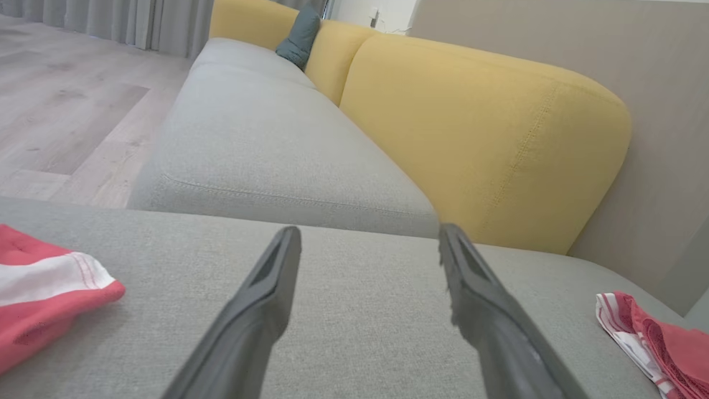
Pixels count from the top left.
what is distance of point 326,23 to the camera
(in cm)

About 217.9 cm

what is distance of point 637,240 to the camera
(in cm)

About 70.3 cm

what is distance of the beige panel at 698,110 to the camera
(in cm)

About 63.2 cm

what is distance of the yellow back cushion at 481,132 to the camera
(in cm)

About 71.5 cm

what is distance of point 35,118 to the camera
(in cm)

About 130.2 cm

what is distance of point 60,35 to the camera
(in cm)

About 263.9 cm

